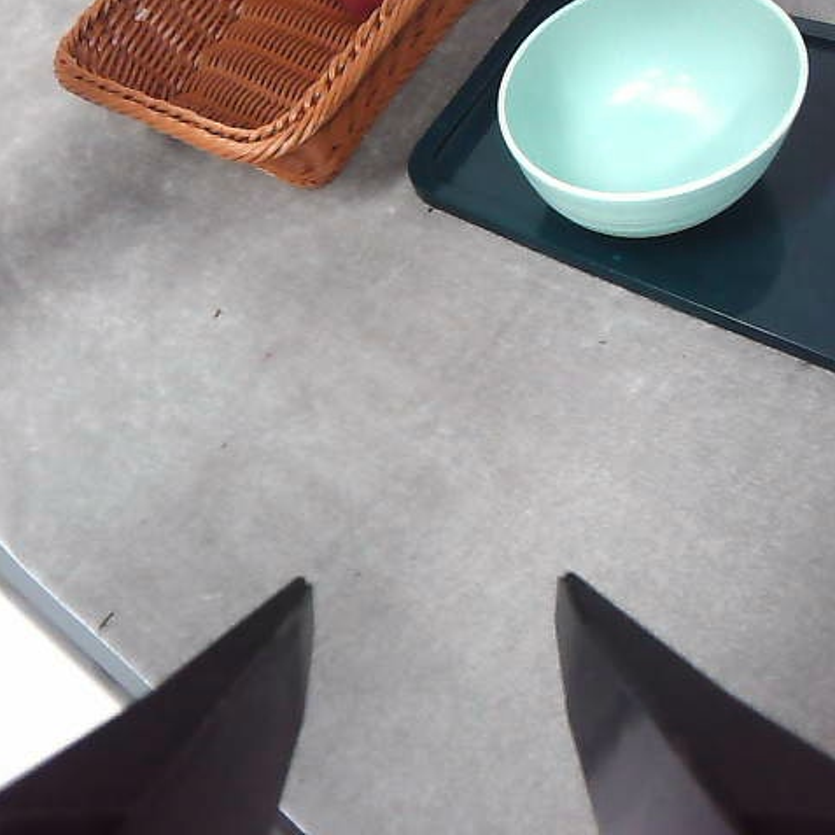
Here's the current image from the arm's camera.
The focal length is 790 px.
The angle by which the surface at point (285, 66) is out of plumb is 90 degrees.
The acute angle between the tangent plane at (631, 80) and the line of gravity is 40 degrees.
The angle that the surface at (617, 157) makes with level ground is 16 degrees.
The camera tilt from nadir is 30 degrees.
